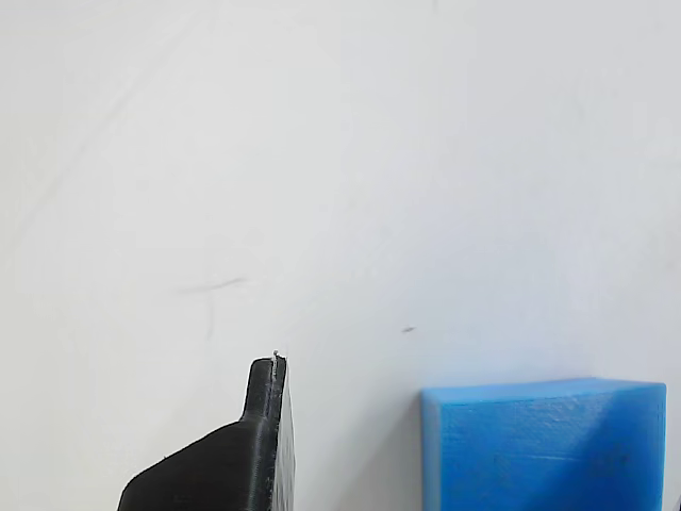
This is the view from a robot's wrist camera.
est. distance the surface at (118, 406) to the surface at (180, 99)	107 millimeters
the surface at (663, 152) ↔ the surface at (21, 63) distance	245 millimeters
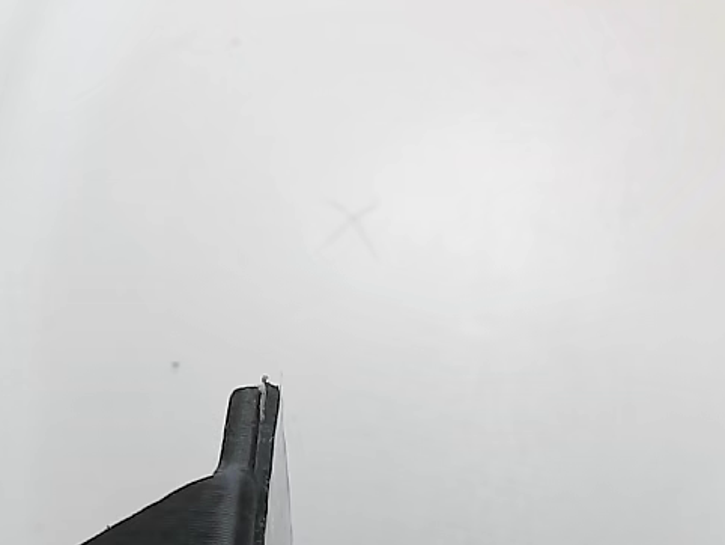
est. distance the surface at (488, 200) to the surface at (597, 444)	78 millimeters
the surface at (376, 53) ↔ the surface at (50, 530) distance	172 millimeters
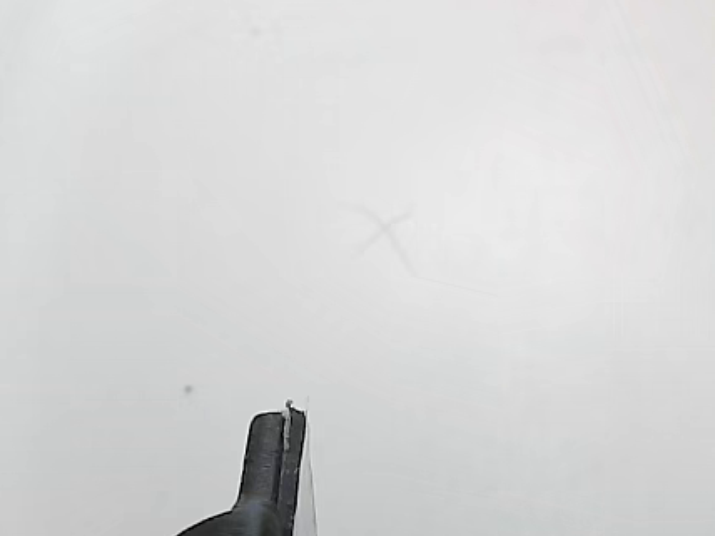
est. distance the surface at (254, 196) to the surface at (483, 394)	77 millimeters
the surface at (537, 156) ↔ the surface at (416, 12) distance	55 millimeters
